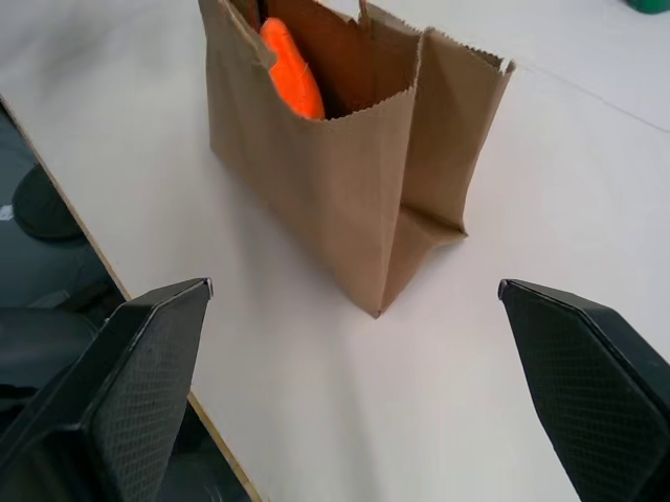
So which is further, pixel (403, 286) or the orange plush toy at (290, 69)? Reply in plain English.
Of pixel (403, 286) and the orange plush toy at (290, 69), the one farther from the camera is pixel (403, 286).
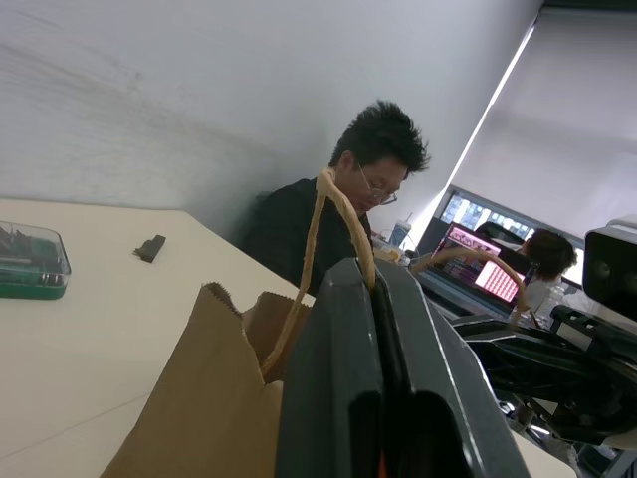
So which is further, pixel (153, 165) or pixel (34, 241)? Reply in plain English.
Of pixel (153, 165) and pixel (34, 241), the one farther from the camera is pixel (153, 165).
